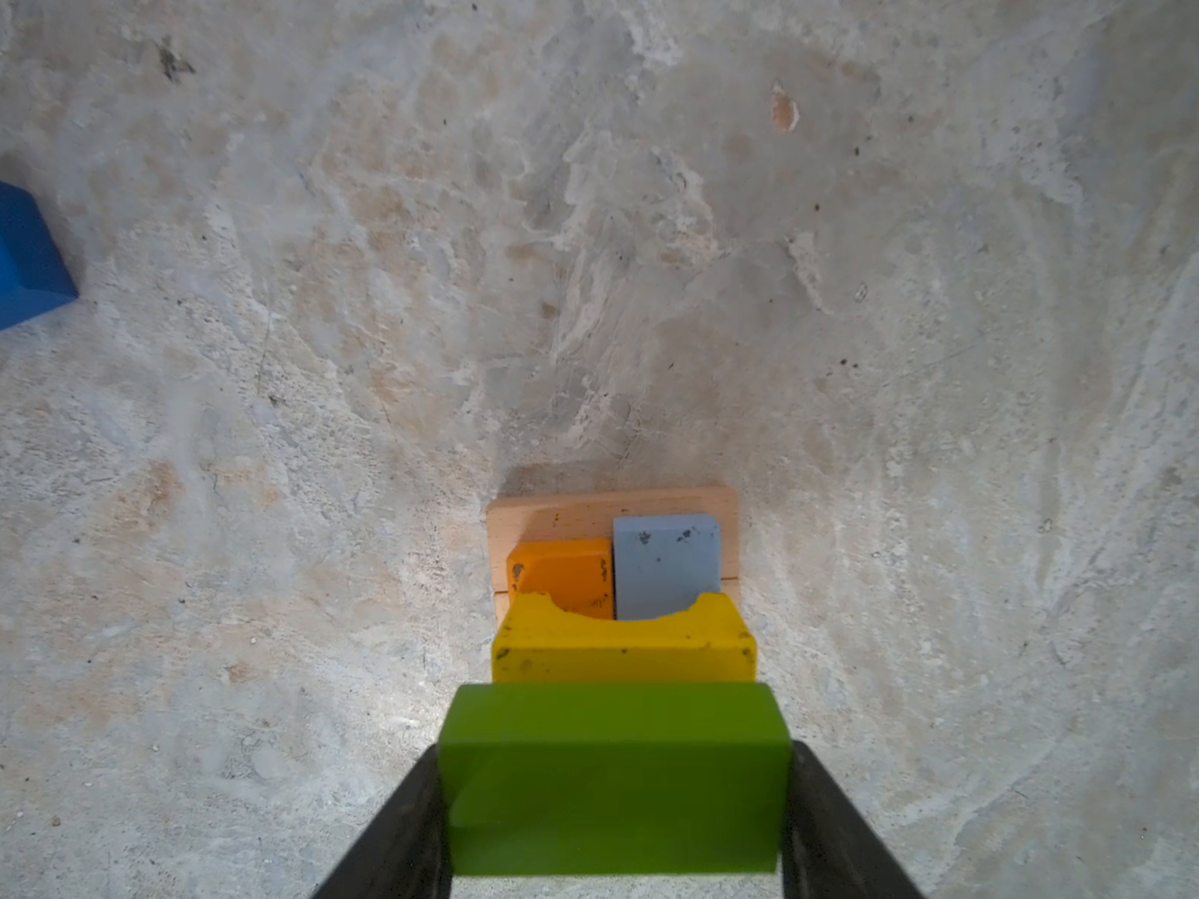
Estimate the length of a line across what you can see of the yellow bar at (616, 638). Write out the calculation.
Real size ≈ 5.6 cm
Endpoints: (495, 638), (753, 638)
Apparent size = 753 - 495 = 258 px
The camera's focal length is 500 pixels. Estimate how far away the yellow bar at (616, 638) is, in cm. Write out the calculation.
Depth = focal length * real size / apparent size = 500 * 5.6 / 258 = 10.9 cm
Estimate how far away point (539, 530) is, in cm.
14.9
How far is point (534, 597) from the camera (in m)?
0.132
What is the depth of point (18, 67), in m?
0.144
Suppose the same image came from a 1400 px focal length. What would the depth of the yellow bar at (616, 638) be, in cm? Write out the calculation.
Depth = focal length * real size / apparent size = 1400 * 5.6 / 258 = 30.4 cm
